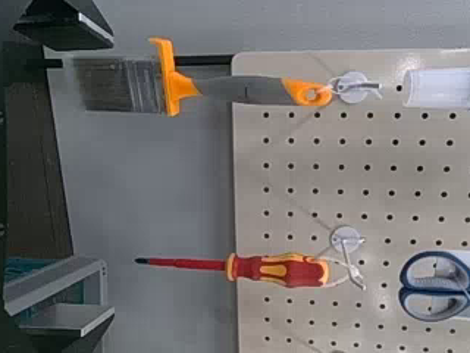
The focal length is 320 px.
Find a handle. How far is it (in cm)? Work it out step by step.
Pixel: (291, 269)
Edge pixels: (226, 270), (328, 270)
Apparent size = 328 - 226 = 102 px
True size: about 9.9 cm
Depth = focal length * true size / apparent size = 320 * 9.9 / 102 = 31.1 cm
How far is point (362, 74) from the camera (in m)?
0.340
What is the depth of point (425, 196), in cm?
36.1
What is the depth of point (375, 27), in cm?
36.6
